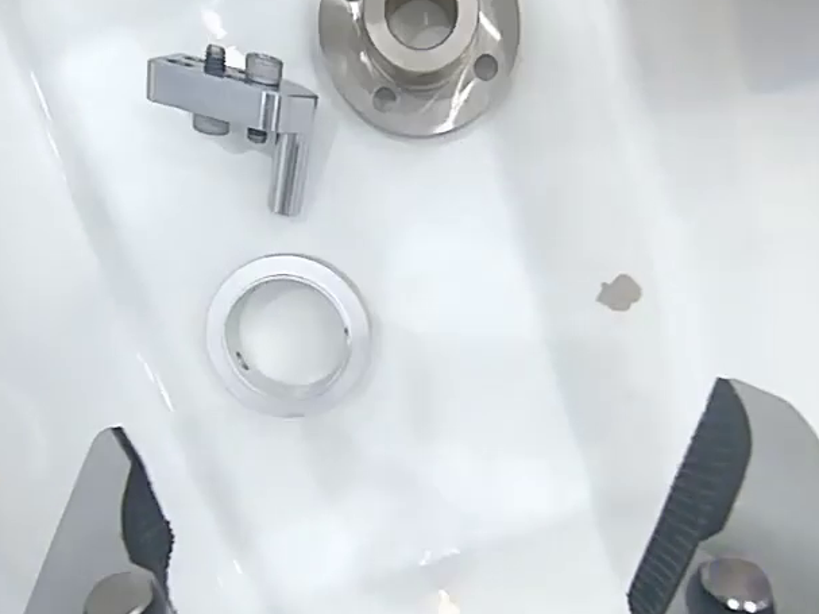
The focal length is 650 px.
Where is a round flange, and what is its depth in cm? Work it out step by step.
Location: (421, 6)
Edge pixels: (319, 26), (520, 26)
Span in the image = 520 - 319 = 201 px
Real span ≈ 5.8 cm
Distance from the camera = focal length * real span / span in the image = 650 * 5.8 / 201 = 18.8 cm
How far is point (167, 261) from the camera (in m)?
0.206
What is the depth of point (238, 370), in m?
0.215
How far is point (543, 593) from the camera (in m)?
0.242
